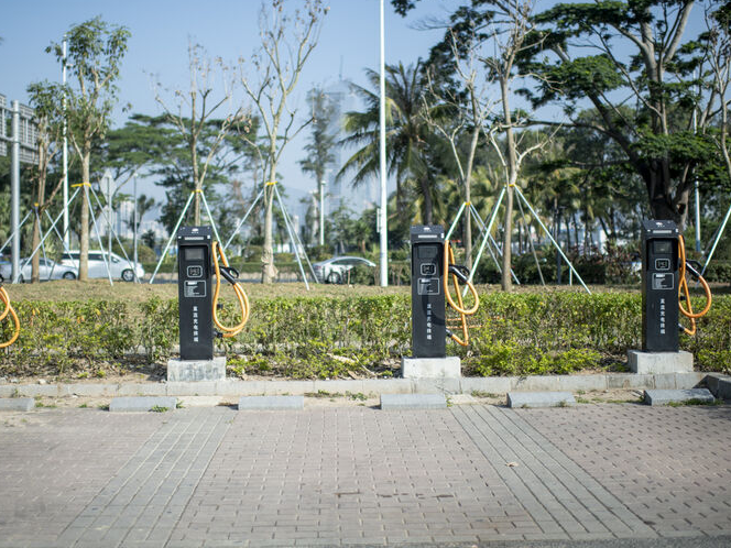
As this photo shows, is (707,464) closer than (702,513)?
No

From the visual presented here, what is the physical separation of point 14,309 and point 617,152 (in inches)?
1656

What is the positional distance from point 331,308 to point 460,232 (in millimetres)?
48035

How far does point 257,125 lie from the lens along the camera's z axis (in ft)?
115

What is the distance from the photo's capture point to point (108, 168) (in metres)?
40.4

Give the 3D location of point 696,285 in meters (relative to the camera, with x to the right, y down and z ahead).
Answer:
(9.12, 0.31, 21.30)

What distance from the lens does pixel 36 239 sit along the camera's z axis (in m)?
21.1

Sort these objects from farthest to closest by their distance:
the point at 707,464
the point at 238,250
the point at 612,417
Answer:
the point at 238,250, the point at 612,417, the point at 707,464

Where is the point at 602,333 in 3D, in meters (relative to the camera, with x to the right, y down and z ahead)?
(3.00, 0.76, 9.74)

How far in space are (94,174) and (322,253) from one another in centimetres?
1354

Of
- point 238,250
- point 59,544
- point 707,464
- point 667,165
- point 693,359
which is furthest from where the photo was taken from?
point 238,250

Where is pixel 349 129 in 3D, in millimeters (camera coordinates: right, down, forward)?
(-689, -6176, 32156)

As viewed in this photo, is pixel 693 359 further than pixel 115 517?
Yes

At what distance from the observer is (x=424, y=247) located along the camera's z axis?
866 cm

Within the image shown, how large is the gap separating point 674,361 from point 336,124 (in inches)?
1818

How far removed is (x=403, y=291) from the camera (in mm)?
17313

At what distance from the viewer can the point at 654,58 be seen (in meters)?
24.0

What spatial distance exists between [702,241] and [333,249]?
2756 cm

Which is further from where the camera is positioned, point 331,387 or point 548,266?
point 548,266

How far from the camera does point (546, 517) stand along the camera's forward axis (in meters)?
4.74

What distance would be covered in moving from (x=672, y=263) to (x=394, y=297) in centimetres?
332

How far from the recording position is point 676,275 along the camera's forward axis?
8.89 meters

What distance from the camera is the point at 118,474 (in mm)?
5563
